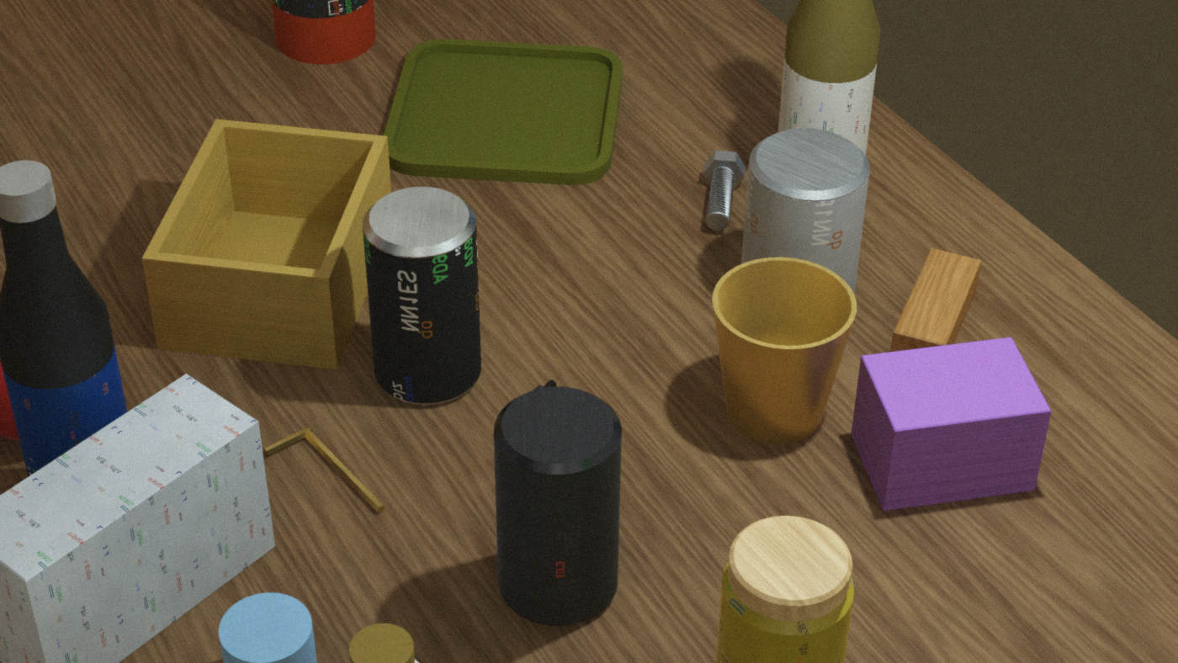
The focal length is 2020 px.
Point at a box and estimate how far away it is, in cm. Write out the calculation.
Pixel: (949, 423)
Edge pixels: (851, 435), (1050, 410)
Apparent size = √((1050 − 851)² + (435 − 410)²) = 201 px
Real size ≈ 12.0 cm
Depth = focal length × real size / apparent size = 2020 × 12.0 / 201 = 120.6 cm
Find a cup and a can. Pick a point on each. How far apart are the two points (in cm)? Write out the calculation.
Cup: at (785, 315), depth ≈ 122.3 cm
Can: at (423, 294), depth ≈ 116.9 cm
Difference across the image ≈ 21.5 cm
Depth difference = 122.3 − 116.9 = 5.4 cm
Total distance = √(difference across the image² + depth difference²) = √(21.5² + 5.4²) = 22.2 cm
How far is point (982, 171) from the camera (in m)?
2.548
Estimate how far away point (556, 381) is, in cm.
124.7
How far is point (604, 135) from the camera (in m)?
1.431
